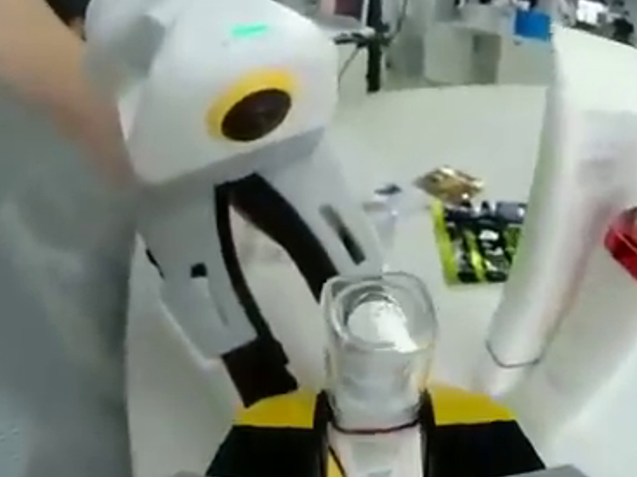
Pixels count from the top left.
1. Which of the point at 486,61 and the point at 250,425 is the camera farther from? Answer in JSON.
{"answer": "point at 486,61"}
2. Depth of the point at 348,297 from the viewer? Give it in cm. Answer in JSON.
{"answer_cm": 9.5}
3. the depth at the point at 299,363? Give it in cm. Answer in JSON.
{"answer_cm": 21.8}
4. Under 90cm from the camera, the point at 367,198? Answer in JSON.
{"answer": true}
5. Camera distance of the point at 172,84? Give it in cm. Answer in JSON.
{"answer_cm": 9.0}
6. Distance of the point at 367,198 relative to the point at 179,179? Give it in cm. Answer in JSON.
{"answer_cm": 27.2}
